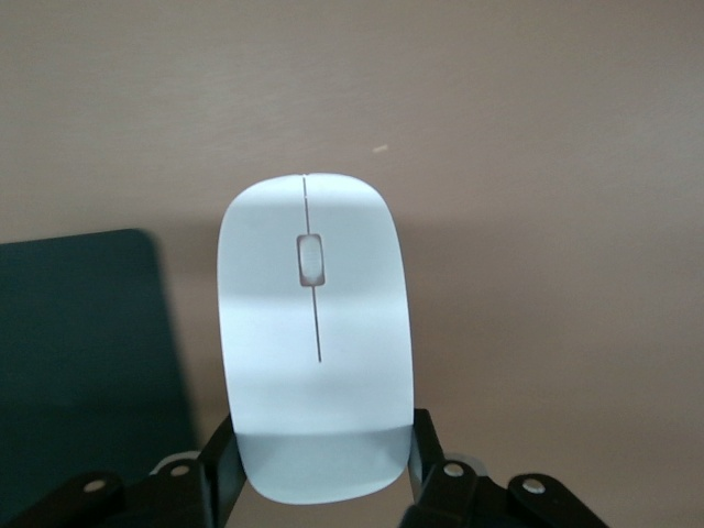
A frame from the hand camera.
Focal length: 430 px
Operator: If you measured straight from the mouse seen at (316,336) to pixel (397,262) with a ruler, what would you get? (Unit: mm)
Robot: 34 millimeters
Operator: Which is closest to the camera between pixel (83,136) and the mouse seen at (316,336)?
Robot: The mouse seen at (316,336)
Operator: When you look at this photo, can you tell me which of the two, pixel (75,105) or pixel (397,262), is positioned farther away from the camera that took it?
Robot: Pixel (75,105)
Operator: Which is further off, pixel (463,397) or pixel (389,124)?
Robot: Pixel (463,397)
Operator: What's the range from the camera to pixel (101,131)? (Unit: mm)
Robot: 202 millimeters
